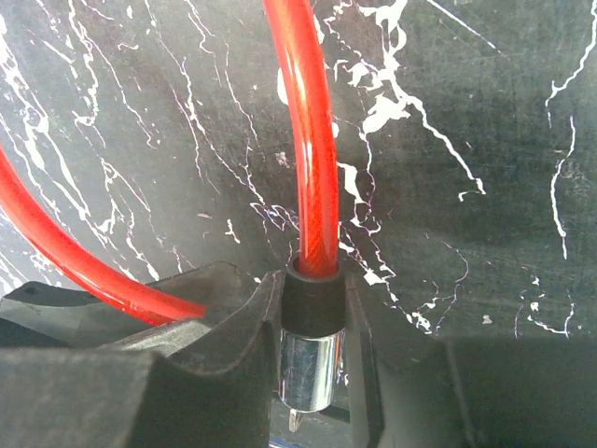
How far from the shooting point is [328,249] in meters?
0.134

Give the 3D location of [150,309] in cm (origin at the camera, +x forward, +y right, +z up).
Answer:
(16.6, -5.9, -3.4)

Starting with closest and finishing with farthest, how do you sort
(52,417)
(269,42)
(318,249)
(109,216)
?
1. (52,417)
2. (318,249)
3. (269,42)
4. (109,216)

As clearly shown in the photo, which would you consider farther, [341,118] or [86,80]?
[86,80]

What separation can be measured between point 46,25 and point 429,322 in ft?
0.789

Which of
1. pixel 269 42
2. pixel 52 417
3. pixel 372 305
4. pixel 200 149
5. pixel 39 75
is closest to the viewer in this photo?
pixel 52 417

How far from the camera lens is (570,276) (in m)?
0.147

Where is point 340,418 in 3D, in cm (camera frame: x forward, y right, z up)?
(28.4, 3.0, -13.8)

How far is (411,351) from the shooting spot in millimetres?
79

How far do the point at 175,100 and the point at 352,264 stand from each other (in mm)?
115

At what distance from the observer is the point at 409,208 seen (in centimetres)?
16.5

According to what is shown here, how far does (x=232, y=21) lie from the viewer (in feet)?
0.516

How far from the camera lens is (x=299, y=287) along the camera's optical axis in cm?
13.4

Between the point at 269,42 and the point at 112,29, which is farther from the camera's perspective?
the point at 112,29

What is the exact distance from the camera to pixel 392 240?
0.583 feet

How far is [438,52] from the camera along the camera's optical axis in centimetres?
12.8

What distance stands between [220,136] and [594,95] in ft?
0.483

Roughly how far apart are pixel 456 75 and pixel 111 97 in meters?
0.172

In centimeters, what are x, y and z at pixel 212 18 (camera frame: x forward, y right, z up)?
(16.1, -3.4, 8.1)

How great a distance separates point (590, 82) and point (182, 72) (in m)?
0.156

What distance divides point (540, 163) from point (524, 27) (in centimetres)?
4.4

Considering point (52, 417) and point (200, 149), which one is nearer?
point (52, 417)

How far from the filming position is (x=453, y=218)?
157 millimetres
